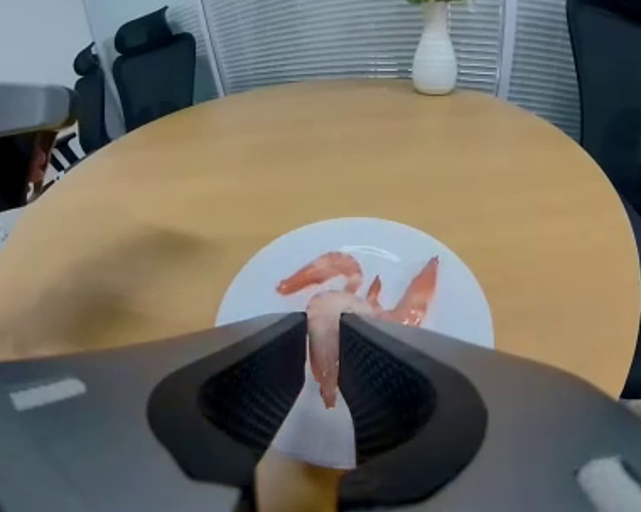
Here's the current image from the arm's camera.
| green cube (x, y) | can't see any green cube |
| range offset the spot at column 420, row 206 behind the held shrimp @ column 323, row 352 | 91 millimetres |
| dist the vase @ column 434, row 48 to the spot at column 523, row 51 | 371 millimetres |
